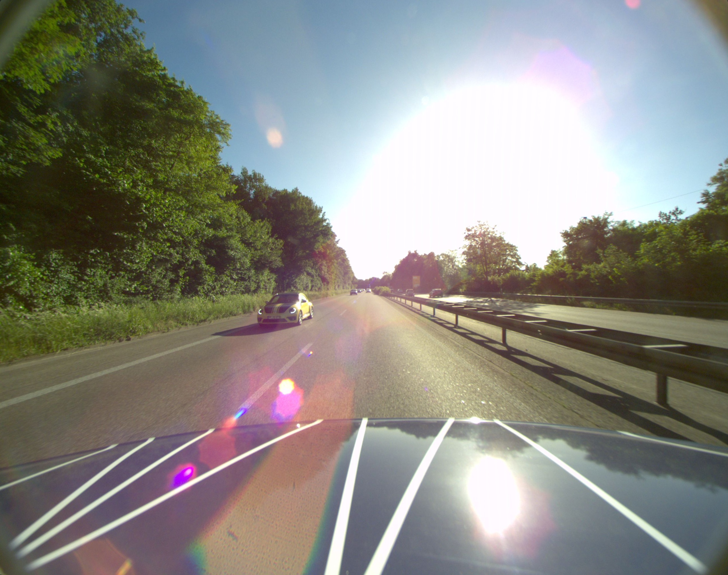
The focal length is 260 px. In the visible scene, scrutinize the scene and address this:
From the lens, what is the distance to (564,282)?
2487 centimetres

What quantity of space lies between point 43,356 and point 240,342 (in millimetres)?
4576

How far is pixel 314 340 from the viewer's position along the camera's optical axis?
8.41 metres

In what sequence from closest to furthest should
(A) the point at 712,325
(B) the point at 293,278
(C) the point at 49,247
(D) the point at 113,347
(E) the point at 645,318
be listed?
(D) the point at 113,347 < (C) the point at 49,247 < (A) the point at 712,325 < (E) the point at 645,318 < (B) the point at 293,278

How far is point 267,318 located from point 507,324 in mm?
8879

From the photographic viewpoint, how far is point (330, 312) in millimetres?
18333

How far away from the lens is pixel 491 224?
44050 millimetres

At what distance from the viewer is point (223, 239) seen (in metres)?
21.3

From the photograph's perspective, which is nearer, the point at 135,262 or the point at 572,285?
the point at 135,262

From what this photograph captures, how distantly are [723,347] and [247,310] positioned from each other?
21085 millimetres

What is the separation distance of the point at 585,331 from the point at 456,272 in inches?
2349

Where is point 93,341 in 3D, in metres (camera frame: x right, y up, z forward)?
(-8.43, -1.59, 7.93)

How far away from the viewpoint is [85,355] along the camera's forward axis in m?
7.45

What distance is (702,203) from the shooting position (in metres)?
31.4

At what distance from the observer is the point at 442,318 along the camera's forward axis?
573 inches

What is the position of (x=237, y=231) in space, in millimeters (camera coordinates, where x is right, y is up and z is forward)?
(-12904, 5905, 25804)

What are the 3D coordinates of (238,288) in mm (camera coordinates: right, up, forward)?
(-11043, 182, 22223)

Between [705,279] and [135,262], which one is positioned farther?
[705,279]

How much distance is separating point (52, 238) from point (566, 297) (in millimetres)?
31548

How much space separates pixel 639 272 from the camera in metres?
17.8

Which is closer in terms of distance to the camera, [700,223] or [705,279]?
[705,279]

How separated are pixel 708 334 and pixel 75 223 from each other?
24.7 meters

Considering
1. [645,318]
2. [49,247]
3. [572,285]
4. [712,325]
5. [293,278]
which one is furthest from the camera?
[293,278]
